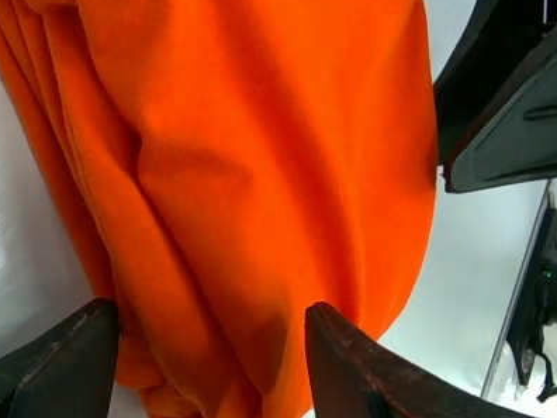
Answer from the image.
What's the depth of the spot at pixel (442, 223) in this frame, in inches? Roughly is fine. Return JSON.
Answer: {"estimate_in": 15}
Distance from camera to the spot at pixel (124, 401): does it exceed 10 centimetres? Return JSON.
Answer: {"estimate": true}
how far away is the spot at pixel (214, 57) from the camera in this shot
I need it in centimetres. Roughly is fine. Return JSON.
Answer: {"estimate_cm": 13}
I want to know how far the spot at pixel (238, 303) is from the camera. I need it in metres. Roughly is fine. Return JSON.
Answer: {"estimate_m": 0.14}
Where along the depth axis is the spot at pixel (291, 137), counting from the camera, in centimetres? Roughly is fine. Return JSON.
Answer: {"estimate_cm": 15}
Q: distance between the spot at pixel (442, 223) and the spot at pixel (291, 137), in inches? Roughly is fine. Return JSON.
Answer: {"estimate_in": 10}
